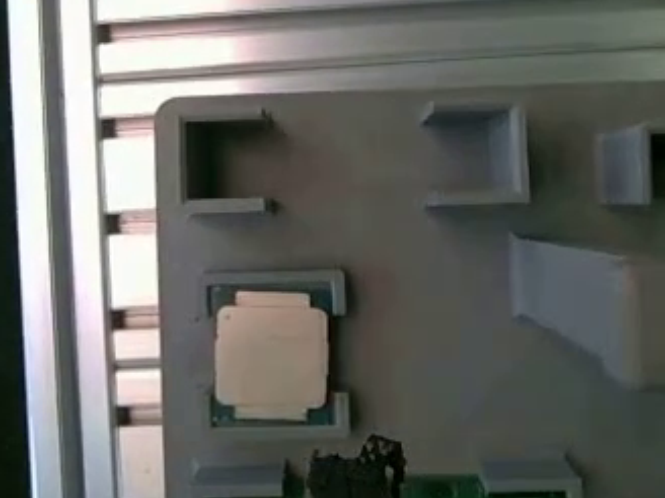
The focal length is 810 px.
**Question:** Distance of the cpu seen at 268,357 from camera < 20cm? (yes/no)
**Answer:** No

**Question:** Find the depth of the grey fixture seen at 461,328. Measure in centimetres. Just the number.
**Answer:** 32.9

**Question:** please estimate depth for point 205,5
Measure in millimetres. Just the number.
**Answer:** 327

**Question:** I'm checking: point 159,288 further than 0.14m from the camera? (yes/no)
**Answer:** Yes

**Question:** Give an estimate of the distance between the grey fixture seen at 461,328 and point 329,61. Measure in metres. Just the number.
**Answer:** 0.121

